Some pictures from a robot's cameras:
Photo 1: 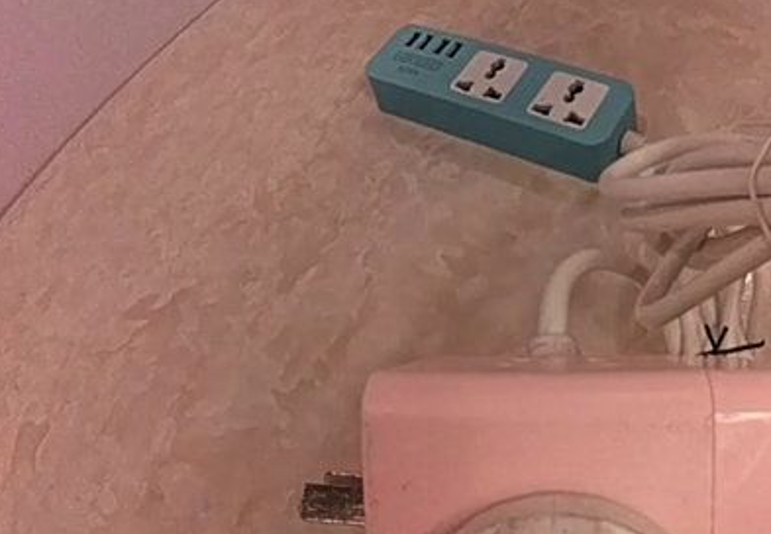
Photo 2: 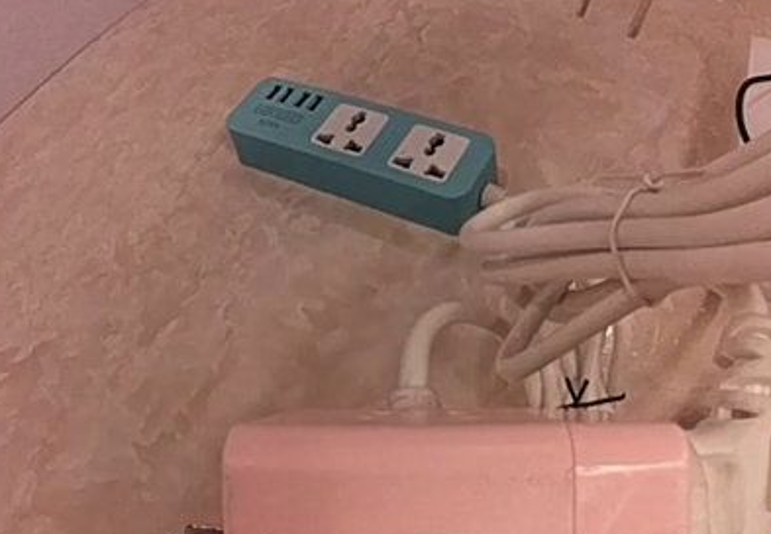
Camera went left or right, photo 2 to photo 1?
left
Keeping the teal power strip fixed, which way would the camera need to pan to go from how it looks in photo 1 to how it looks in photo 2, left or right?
right
